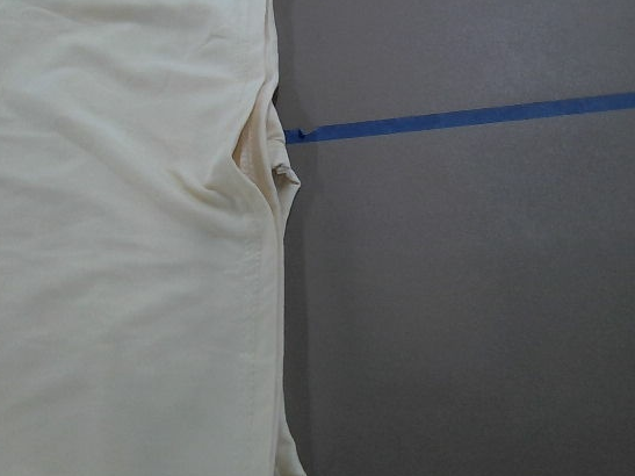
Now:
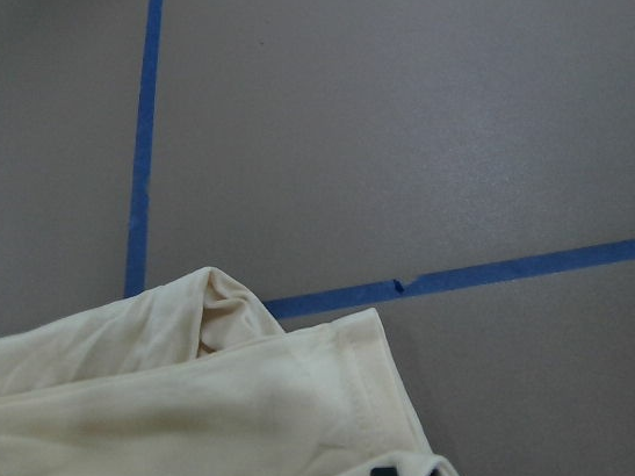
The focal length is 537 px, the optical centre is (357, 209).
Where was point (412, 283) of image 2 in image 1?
[312, 132]
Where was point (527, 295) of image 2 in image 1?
[399, 146]
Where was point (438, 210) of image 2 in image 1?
[346, 76]
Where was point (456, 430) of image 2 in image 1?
[320, 237]
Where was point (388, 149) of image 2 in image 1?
[317, 24]
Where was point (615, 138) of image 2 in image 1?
[511, 22]
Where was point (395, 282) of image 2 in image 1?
[299, 131]
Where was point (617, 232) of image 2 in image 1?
[486, 101]
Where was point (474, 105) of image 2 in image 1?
out of view
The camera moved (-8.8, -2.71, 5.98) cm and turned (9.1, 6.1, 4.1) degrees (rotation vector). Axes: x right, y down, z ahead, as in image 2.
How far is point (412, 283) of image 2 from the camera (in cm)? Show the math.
Same point in image 1: (312, 132)
Lens distortion: small
With the camera's turn undone = (312, 132) rotated by (-9.1, -6.1, -4.1) degrees = (252, 223)
Shift in x = 252 - 412 = -160 px
Pixels from centre = 252 - 357 = -105 px
Depth = (focal length × move right - pixels from centre × move ahead) / shift = (537 × (-8.8) - (-105) × 5.98) / (-160) = (-4725.6 - (-627.9)) / (-160) = -4097.7 / (-160) = 25.6 cm
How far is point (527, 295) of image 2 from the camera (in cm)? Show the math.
Same point in image 1: (399, 146)
Lens distortion: small
With the camera's turn undone = (399, 146) rotated by (-9.1, -6.1, -4.1) degrees = (340, 231)
Shift in x = 340 - 527 = -187 px
Pixels from centre = 340 - 357 = -17 px
Depth = (focal length × move right - pixels from centre × move ahead) / shift = (537 × (-8.8) - (-17) × 5.98) / (-187) = (-4725.6 - (-101.66)) / (-187) = -4623.94 / (-187) = 24.7 cm
